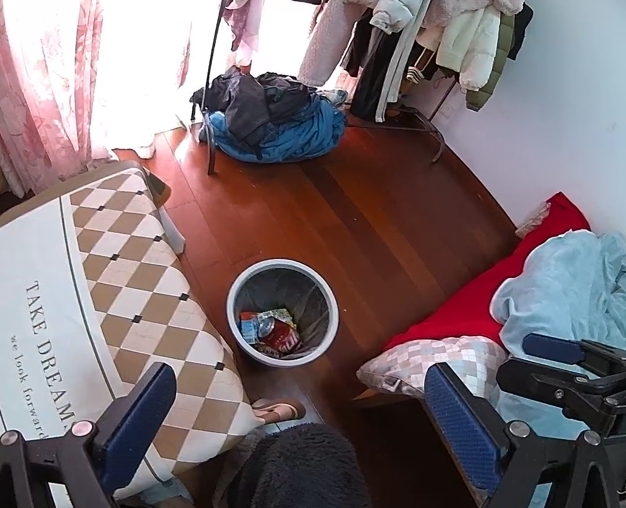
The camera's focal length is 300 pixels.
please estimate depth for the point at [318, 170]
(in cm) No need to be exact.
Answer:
~132 cm.
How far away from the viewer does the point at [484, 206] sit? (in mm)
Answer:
~1647 mm.
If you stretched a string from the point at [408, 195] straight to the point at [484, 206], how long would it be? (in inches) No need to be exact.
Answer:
~25 in.
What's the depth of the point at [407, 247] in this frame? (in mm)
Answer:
~1232 mm.
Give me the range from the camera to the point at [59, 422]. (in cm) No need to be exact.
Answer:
~26 cm.
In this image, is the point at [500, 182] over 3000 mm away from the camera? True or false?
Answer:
False.
